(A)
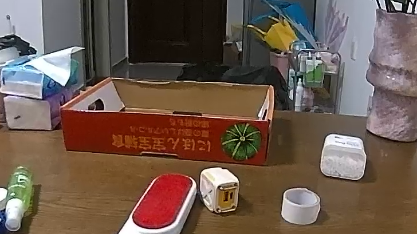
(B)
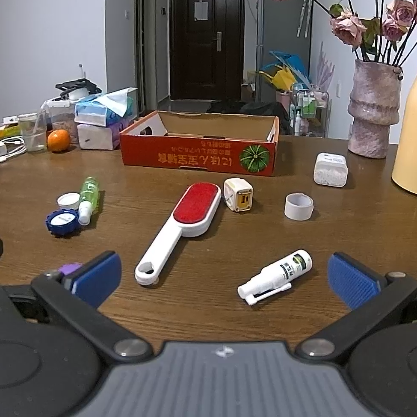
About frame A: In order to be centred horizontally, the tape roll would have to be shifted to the left.
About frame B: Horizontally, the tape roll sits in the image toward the right.
